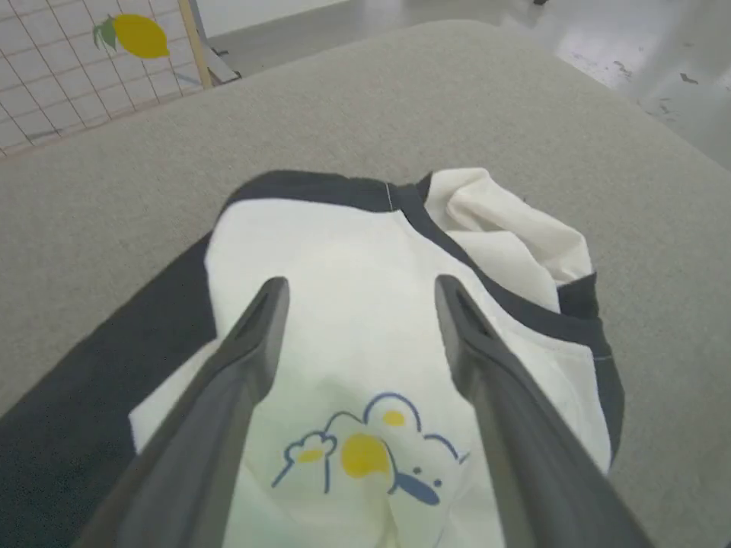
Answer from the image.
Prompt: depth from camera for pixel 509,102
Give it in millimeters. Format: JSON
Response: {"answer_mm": 371}

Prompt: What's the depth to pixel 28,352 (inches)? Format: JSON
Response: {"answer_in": 7.1}

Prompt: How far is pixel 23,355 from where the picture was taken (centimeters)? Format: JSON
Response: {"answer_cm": 17.9}

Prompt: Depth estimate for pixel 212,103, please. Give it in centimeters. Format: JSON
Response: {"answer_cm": 29.5}

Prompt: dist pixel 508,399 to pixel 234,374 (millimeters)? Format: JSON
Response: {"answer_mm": 55}

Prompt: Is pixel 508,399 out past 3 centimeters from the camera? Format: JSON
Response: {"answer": true}

